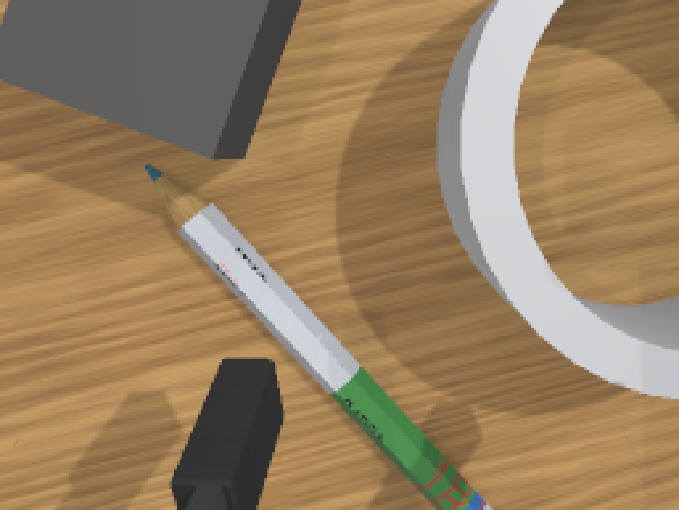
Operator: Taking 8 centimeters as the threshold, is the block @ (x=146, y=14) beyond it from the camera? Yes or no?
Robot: Yes
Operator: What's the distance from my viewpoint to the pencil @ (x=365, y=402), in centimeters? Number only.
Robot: 18.0
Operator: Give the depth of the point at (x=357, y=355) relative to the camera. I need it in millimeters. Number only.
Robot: 188
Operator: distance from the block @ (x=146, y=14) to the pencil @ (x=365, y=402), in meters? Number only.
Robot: 0.090
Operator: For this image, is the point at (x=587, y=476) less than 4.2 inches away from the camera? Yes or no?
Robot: No
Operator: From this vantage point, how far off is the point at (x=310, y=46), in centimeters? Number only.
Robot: 18.0
